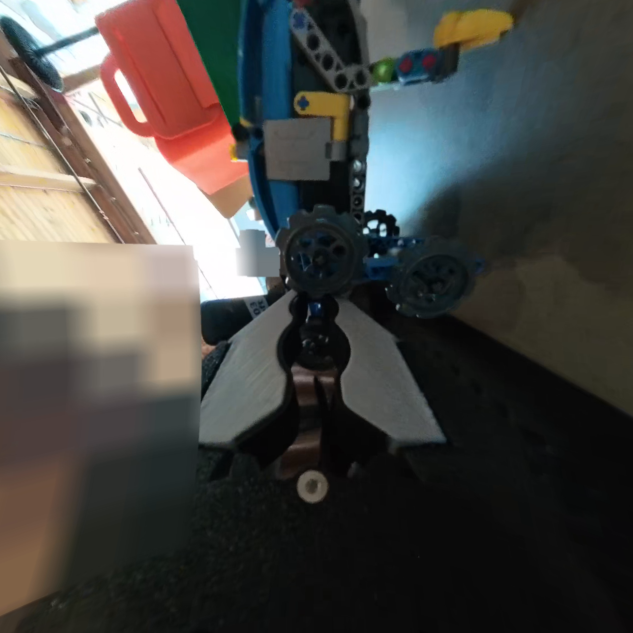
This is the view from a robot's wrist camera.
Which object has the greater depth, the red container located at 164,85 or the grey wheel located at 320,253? red container
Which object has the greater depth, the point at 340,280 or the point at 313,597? point at 340,280
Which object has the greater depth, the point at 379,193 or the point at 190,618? point at 379,193
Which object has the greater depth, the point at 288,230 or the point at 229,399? point at 288,230
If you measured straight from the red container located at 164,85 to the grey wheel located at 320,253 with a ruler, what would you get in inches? 28.3
